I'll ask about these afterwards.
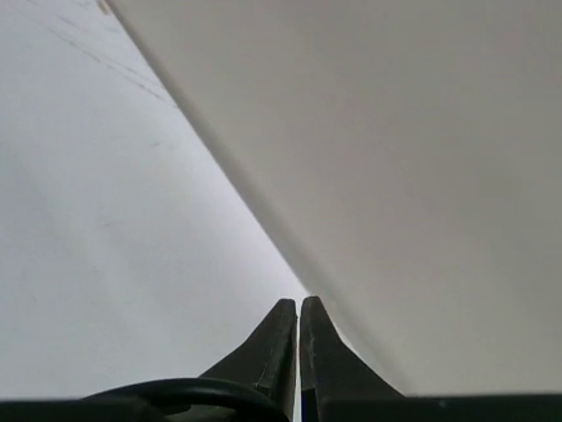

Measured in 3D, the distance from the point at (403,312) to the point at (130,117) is 41.0 centimeters.
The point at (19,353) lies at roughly 45.6 centimeters from the camera.
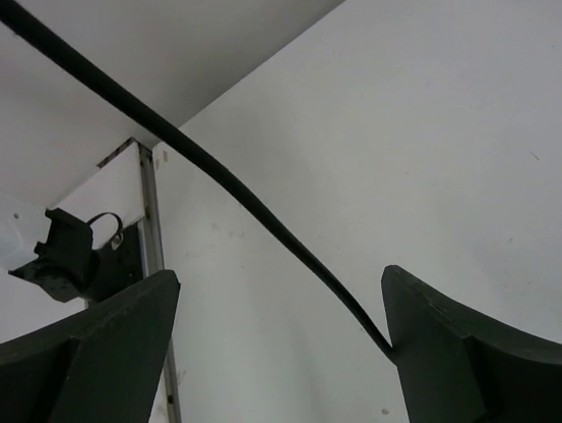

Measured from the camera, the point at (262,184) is 51.0 centimeters away.
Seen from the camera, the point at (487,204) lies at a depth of 34.2 centimeters.
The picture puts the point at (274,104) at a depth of 57.4 centimeters.
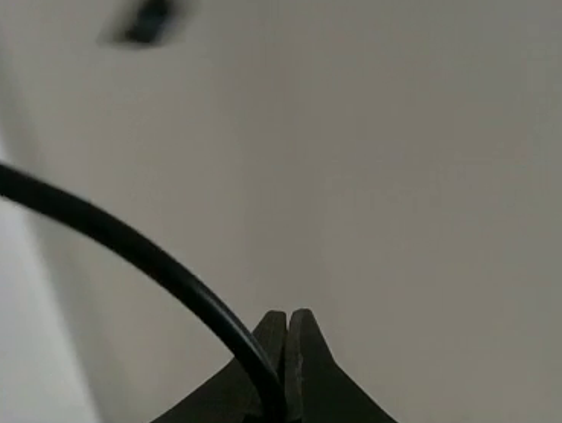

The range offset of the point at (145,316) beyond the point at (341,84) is 16.8 centimeters.
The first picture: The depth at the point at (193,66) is 67.5 centimeters.
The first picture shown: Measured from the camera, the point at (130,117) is 66.0 centimeters away.
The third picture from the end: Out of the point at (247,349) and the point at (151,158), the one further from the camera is the point at (151,158).
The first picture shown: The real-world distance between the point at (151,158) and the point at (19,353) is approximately 27.3 centimeters.
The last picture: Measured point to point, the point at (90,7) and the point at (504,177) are 37.9 centimeters apart.
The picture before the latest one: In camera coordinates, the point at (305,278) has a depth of 40.9 centimeters.
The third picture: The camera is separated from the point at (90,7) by 52.3 centimeters.
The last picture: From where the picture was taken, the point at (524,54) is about 45.7 centimeters away.
